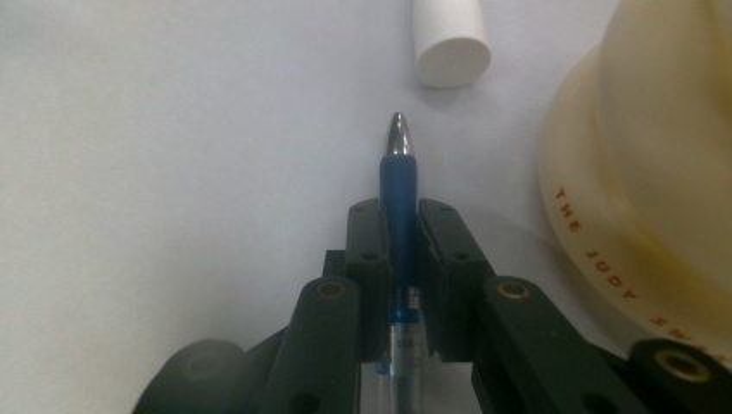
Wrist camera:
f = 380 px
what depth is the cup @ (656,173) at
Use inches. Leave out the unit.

2.6

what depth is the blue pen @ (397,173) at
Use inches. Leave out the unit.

3.7

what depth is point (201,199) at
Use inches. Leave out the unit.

5.0

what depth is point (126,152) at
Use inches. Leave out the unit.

5.3

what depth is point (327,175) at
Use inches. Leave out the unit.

5.0

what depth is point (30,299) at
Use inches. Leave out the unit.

4.7

